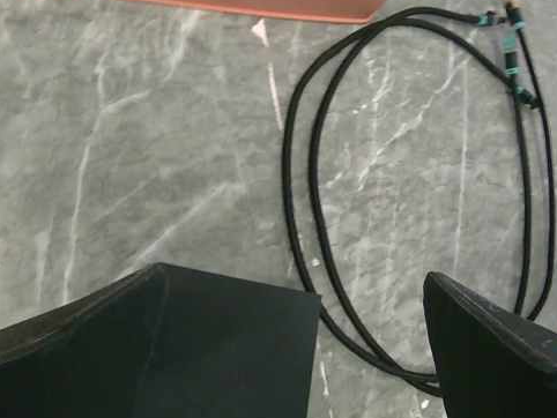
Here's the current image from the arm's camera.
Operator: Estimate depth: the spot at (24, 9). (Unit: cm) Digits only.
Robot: 24.1
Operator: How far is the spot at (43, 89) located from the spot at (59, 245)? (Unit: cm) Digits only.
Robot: 8.0
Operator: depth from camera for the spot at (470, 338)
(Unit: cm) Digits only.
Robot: 10.0
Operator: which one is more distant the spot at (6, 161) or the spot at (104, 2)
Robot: spot at (104, 2)
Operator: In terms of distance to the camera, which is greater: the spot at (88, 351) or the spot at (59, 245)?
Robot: spot at (59, 245)
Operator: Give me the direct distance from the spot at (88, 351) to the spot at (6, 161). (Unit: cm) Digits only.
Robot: 16.0
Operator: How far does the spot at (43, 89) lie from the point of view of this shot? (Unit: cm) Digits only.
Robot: 23.8
